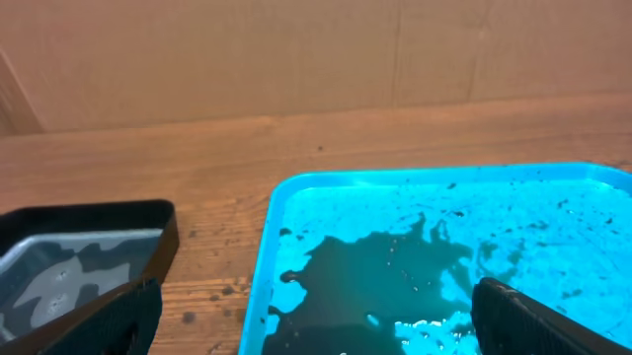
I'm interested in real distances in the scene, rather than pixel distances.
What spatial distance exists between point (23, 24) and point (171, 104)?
233mm

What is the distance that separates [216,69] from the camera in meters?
0.541

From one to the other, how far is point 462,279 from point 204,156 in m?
0.383

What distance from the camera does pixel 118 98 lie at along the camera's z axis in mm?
558

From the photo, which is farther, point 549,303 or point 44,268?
point 44,268

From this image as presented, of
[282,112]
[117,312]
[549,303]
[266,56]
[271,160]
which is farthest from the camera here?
[282,112]

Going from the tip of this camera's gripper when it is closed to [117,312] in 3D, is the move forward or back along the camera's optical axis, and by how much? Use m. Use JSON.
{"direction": "back", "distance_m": 0.021}

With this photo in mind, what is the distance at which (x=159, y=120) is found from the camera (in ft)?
1.914

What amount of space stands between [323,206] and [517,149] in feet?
0.971

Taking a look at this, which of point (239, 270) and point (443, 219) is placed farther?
point (443, 219)

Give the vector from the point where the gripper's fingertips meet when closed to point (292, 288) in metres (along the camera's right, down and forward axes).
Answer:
(-0.020, 0.060, 0.178)

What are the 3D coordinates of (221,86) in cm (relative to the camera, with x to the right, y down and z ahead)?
(-16.7, -16.0, 55.7)

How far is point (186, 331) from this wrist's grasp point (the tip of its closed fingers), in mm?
204

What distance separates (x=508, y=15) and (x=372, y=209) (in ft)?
1.405

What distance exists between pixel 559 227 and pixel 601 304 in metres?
0.087

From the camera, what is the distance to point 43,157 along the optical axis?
515mm

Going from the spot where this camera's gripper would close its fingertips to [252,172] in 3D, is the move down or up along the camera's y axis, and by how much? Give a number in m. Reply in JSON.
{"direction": "up", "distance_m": 0.042}

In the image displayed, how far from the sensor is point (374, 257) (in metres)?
0.296

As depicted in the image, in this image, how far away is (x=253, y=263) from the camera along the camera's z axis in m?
0.304

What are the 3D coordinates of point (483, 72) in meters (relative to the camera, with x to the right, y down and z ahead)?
(0.296, -0.190, 0.569)

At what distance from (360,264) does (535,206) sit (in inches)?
8.16

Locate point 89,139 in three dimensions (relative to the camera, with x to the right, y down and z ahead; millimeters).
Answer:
(-404, -69, 563)

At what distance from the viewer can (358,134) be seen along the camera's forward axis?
1.686ft

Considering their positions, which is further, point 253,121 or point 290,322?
point 253,121

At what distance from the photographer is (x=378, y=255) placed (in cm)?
29.8

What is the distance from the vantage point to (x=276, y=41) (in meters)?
0.524

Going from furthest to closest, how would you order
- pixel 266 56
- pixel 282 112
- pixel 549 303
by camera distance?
pixel 282 112
pixel 266 56
pixel 549 303
